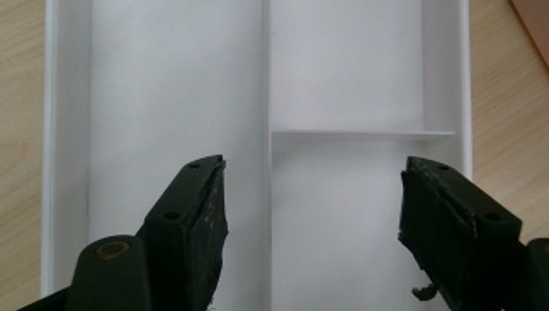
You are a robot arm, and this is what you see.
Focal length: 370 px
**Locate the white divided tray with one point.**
(181, 56)

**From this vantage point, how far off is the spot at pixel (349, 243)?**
0.164 m

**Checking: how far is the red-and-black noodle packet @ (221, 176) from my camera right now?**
This image doesn't seem to have a red-and-black noodle packet in it.

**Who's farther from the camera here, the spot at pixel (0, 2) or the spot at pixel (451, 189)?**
the spot at pixel (0, 2)

